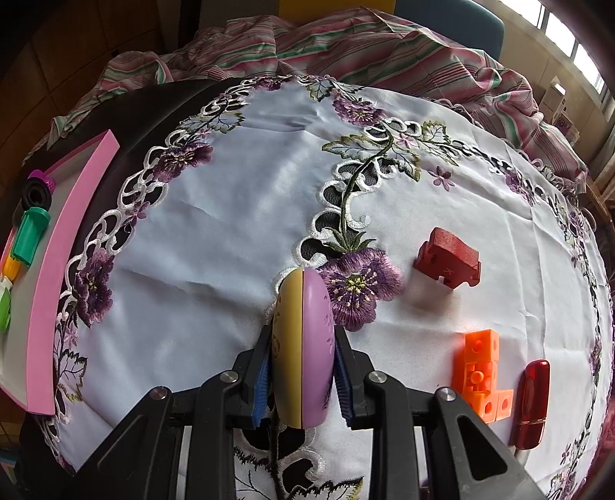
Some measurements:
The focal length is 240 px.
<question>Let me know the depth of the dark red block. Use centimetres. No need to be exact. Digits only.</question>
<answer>13</answer>
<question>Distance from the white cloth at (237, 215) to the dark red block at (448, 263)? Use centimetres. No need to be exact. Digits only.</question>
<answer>14</answer>
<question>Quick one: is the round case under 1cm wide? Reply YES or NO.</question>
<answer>NO.</answer>
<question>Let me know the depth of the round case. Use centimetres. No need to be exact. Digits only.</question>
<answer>9</answer>
